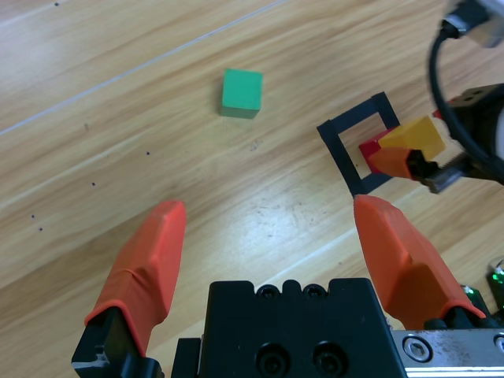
1. For someone facing the lens head-on, which arm, left or right, would have to reach across their body to touch the yellow cube at 419,134?
right
2. Which side of the teal-green cube at 242,90 needs a block so the yellow cube at 419,134 can't slide sideways into it, right or left, from the camera's view?
right
